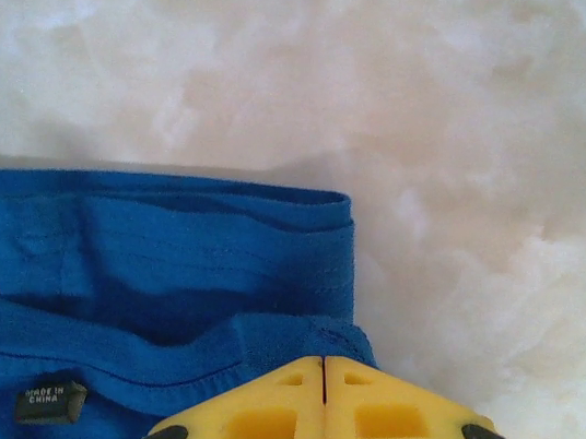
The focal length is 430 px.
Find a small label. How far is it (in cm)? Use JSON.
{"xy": [48, 402], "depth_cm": 12.9}
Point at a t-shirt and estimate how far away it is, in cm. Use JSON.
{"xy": [187, 268], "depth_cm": 13.2}
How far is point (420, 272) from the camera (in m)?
0.141
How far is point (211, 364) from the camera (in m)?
0.125
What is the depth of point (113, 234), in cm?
13.3
